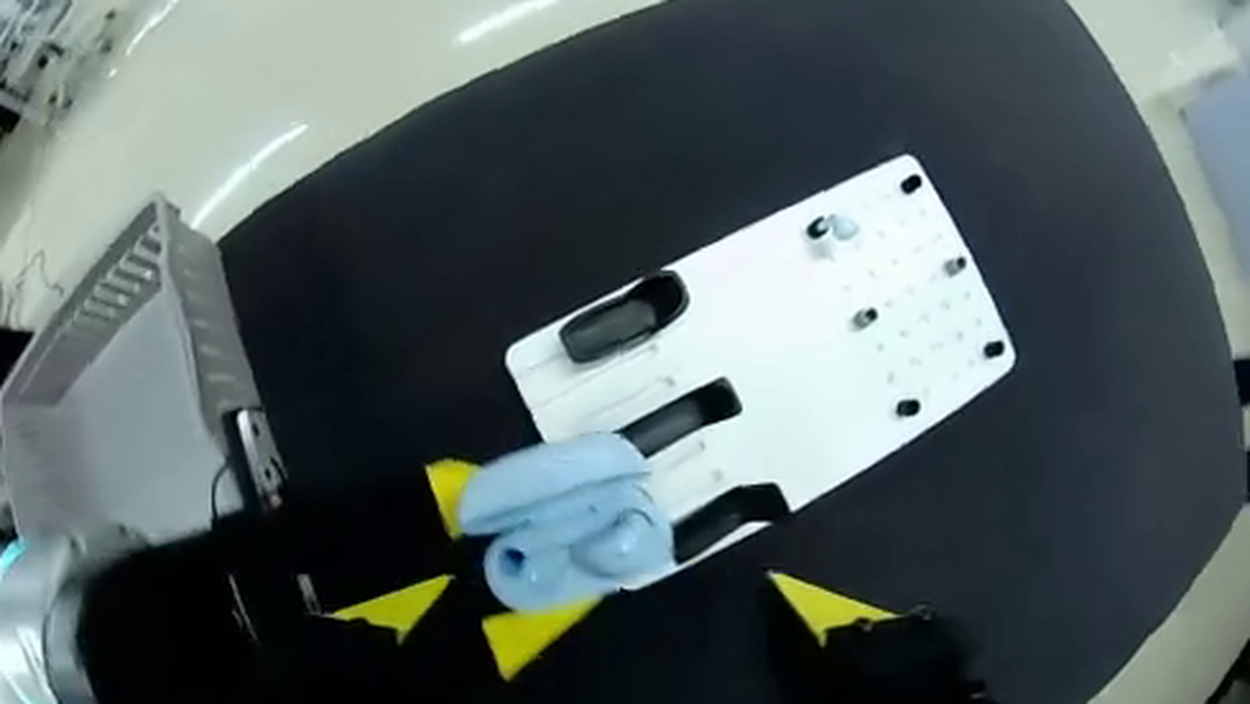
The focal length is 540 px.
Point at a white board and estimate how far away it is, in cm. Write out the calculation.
Position in the image: (822, 383)
Edges: (709, 246), (826, 493)
Size in pixels = √((826 - 709)² + (493 - 246)²) = 273 px
Real size ≈ 15.9 cm
Depth = focal length · real size / size in pixels = 540 · 15.9 / 273 = 31.5 cm
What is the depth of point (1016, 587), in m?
0.299
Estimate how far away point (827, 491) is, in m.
0.298
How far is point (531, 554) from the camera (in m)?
0.131
